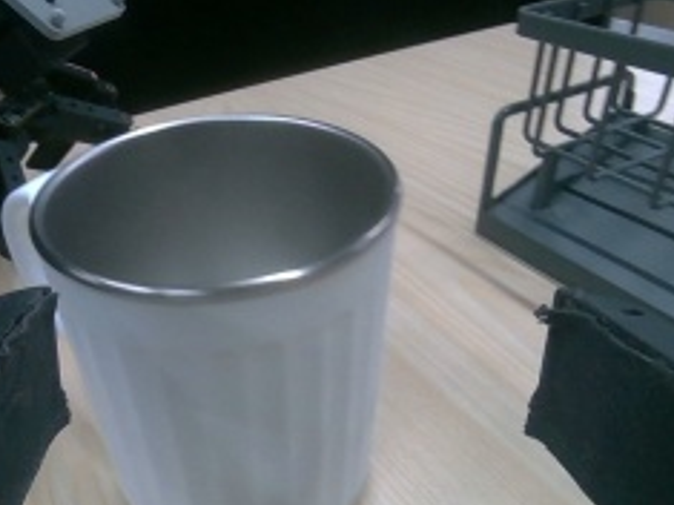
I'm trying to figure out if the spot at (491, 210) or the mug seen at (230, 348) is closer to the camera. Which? I'd say the mug seen at (230, 348).
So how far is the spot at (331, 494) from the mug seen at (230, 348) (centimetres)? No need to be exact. About 7 cm apart.
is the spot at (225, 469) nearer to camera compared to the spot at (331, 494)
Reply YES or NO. YES
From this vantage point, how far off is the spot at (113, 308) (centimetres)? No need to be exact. The spot at (113, 308) sits about 12 cm away.
